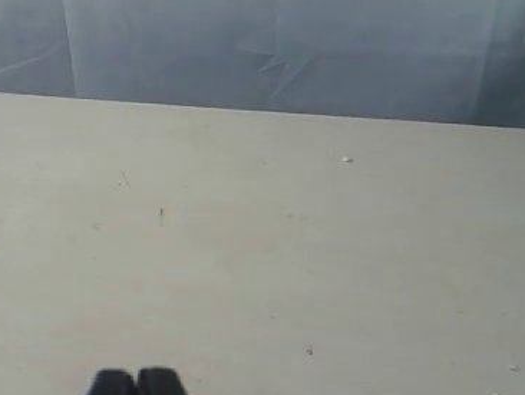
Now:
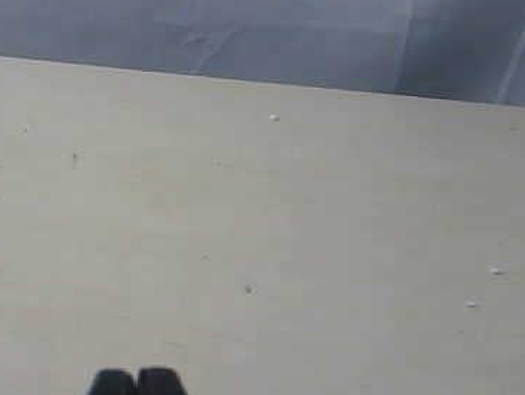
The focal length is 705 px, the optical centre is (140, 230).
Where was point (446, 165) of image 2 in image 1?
[509, 211]
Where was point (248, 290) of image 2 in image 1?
[310, 353]
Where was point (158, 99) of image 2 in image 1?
[237, 143]
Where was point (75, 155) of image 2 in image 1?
[162, 211]
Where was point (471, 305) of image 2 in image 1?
[511, 367]
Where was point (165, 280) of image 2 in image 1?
[237, 342]
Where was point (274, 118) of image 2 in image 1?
[346, 160]
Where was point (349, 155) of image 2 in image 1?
[414, 202]
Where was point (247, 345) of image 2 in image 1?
out of view
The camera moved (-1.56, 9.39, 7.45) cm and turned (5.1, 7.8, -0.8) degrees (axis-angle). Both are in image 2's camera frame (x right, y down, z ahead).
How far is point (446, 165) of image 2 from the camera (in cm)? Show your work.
In image 1: (509, 211)
Lens distortion: small
Without the rotation = (509, 211) rotated by (-5.1, -7.8, 0.8) degrees = (394, 277)
Shift in y = 277 - 165 = 112 px
Pixels from centre = 277 - 230 = 47 px
Depth = (focal length * move down - pixels from centre * move ahead) / shift = (705 * 9.39 - 47 * 7.45) / 112 = (6619.95 - 350.15) / 112 = 6269.8 / 112 = 56.0 cm
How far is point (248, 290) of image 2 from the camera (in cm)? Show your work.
In image 1: (310, 353)
Lens distortion: small
Without the rotation = (310, 353) rotated by (-5.1, -7.8, 0.8) degrees = (211, 417)
Shift in y = 417 - 290 = 127 px
Pixels from centre = 417 - 230 = 187 px
Depth = (focal length * move down - pixels from centre * move ahead) / shift = (705 * 9.39 - 187 * 7.45) / 127 = (6619.95 - 1393.15) / 127 = 5226.8 / 127 = 41.2 cm
